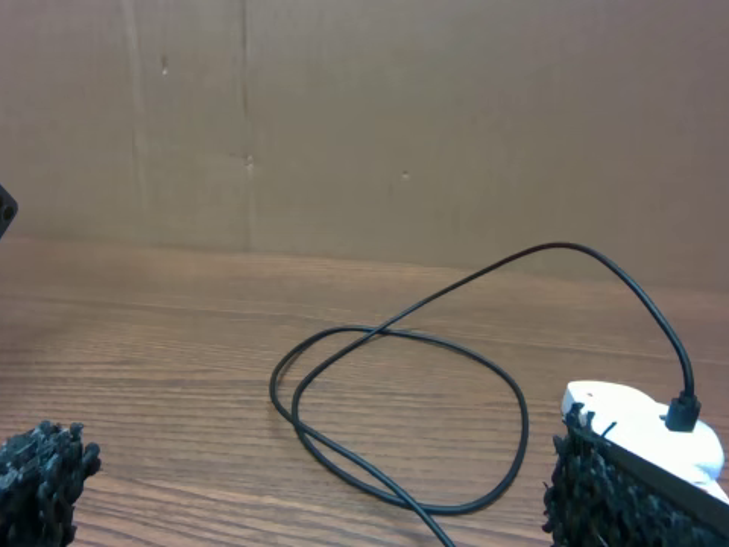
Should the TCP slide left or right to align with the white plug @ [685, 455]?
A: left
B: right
B
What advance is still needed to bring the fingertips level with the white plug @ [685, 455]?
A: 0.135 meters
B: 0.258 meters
A
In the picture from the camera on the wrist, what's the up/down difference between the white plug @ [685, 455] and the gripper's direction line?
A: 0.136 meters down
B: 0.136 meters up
A
